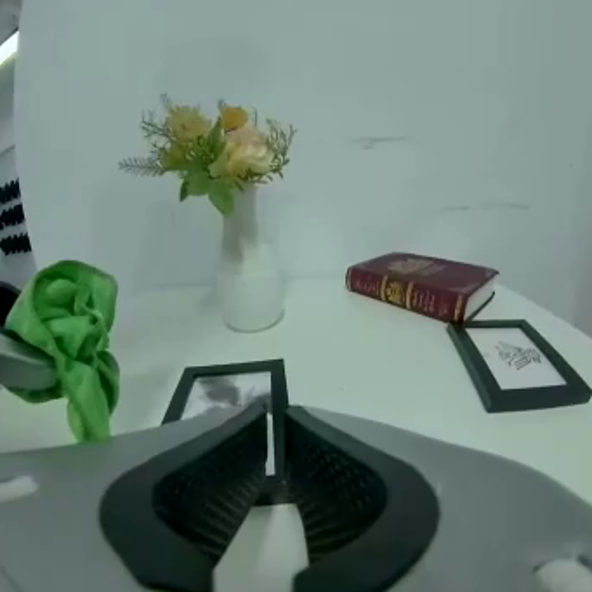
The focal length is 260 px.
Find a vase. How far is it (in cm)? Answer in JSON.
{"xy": [250, 283], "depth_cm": 34.8}
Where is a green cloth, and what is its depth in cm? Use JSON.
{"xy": [61, 315], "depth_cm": 14.5}
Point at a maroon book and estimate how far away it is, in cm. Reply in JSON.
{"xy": [433, 287], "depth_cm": 33.5}
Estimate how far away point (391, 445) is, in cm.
6.9
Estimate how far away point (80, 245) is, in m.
0.607
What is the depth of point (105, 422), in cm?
15.5
